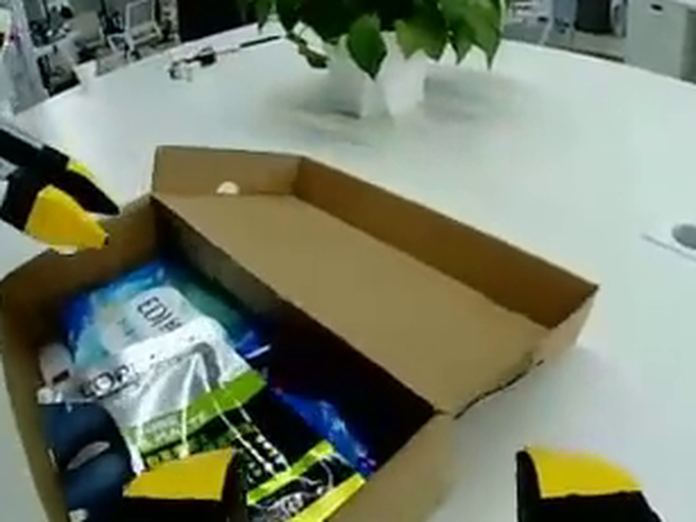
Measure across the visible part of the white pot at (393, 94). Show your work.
Real span ≈ 14.0 cm
Edges: (327, 74), (425, 74)
Apparent span = 425 - 327 = 98 px
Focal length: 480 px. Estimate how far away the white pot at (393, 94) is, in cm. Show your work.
Distance from the camera = focal length × real span / apparent span = 480 × 14.0 / 98 = 68.6 cm
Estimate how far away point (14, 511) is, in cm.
21.1
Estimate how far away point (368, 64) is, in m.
0.52
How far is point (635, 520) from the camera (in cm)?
6.5
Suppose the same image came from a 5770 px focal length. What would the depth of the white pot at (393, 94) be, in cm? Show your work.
Distance from the camera = focal length × real span / apparent span = 5770 × 14.0 / 98 = 824.3 cm
